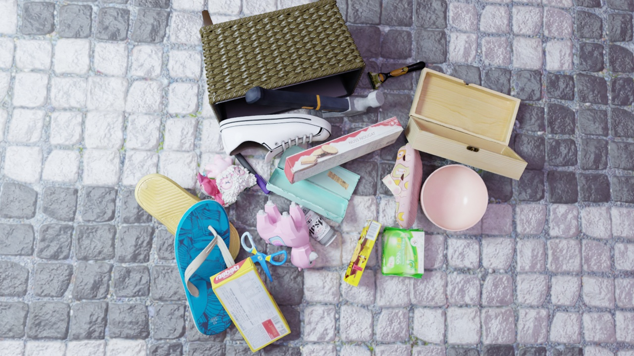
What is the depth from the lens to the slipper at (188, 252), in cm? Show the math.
Edges: (203, 199), (205, 335)
True span across the view ≈ 28.0 cm
Apparent span = √((205 - 203)² + (335 - 199)²) = 136 px
Focal length ≈ 450 px
Distance from the camera = focal length · true span / apparent span = 450 · 28.0 / 136 = 92.6 cm
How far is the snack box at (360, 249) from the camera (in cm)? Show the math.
Edges: (375, 220), (349, 284)
True span across the view ≈ 15.4 cm
Apparent span = √((375 - 349)² + (284 - 220)²) = 69 px
Distance from the camera = focal length · true span / apparent span = 450 · 15.4 / 69 = 100.4 cm
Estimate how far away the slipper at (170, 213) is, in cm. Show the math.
Edges: (137, 183), (238, 252)
True span across the view ≈ 26.3 cm
Apparent span = √((238 - 137)² + (252 - 183)²) = 122 px
Distance from the camera = focal length · true span / apparent span = 450 · 26.3 / 122 = 97.0 cm
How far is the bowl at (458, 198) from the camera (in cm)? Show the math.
Edges: (420, 198), (488, 198)
True span across the view ≈ 15.5 cm
Apparent span = 488 - 420 = 68 px
Distance from the camera = focal length · true span / apparent span = 450 · 15.5 / 68 = 102.6 cm
